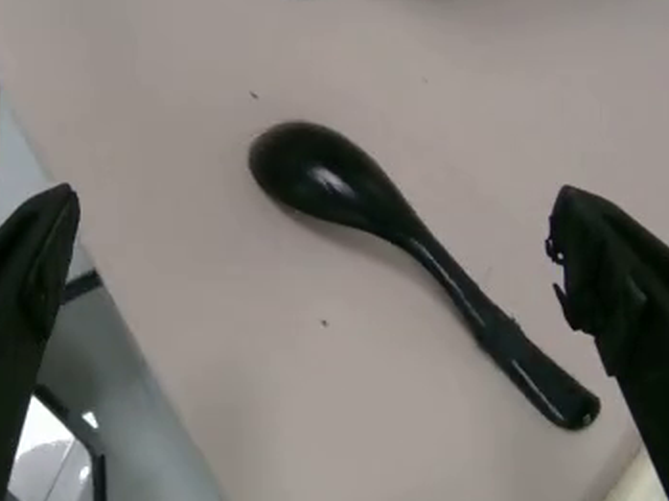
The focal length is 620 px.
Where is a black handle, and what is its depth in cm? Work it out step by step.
Pixel: (554, 392)
Edge pixels: (405, 244), (587, 423)
Size in the image = √((587 - 405)² + (423 - 244)²) = 255 px
Physical size ≈ 9.6 cm
Distance = focal length · physical size / size in the image = 620 · 9.6 / 255 = 23.3 cm
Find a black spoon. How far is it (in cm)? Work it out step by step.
Pixel: (321, 175)
Edge pixels: (266, 133), (597, 398)
Size in the image = √((597 - 266)² + (398 - 133)²) = 424 px
Physical size ≈ 16.4 cm
Distance = focal length · physical size / size in the image = 620 · 16.4 / 424 = 24.0 cm
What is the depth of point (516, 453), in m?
0.232
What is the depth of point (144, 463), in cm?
89.2
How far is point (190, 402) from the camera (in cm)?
22.2
